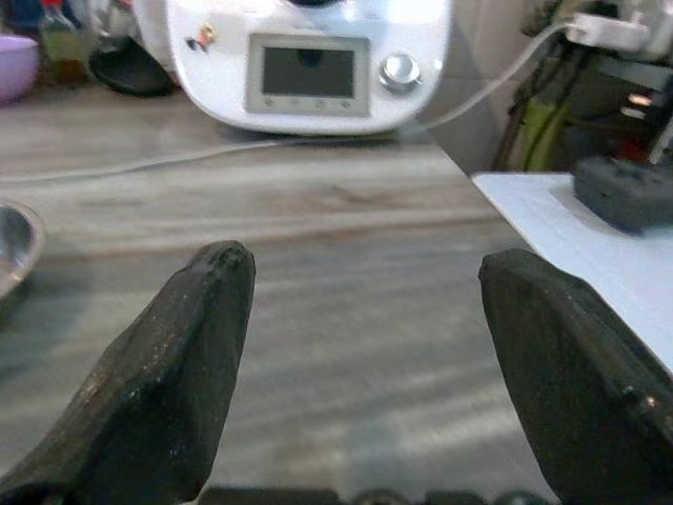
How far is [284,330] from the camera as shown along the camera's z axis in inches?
7.88

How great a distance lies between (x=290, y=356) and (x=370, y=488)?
6.5 centimetres

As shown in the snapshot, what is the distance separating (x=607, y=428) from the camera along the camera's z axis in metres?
0.060

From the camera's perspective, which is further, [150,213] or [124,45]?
[124,45]

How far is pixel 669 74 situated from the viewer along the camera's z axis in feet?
1.374

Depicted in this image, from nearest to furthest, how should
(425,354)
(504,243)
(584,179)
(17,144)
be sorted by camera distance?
(425,354), (504,243), (584,179), (17,144)

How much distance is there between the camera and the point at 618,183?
0.314 meters

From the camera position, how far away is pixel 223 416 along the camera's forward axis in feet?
0.264

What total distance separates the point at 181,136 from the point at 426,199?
26.5 centimetres

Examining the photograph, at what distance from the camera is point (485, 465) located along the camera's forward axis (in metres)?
0.147

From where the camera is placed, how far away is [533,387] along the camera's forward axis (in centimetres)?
7.8

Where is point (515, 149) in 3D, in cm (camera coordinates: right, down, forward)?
(29.7, -15.8, 69.4)

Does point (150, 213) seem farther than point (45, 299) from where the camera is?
Yes

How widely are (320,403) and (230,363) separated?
9.3cm

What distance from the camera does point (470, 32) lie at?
700 millimetres

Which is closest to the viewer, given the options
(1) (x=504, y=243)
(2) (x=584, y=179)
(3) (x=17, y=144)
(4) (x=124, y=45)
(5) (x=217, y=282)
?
(5) (x=217, y=282)

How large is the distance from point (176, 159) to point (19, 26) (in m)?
0.392

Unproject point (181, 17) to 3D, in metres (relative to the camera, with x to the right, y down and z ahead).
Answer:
(-0.153, -0.227, 0.420)

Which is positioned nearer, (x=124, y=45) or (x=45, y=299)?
(x=45, y=299)

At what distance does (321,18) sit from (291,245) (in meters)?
0.280

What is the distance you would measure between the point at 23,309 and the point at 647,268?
361 mm

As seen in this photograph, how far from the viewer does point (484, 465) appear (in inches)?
5.77

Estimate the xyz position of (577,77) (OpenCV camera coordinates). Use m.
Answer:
(0.312, -0.216, 0.541)
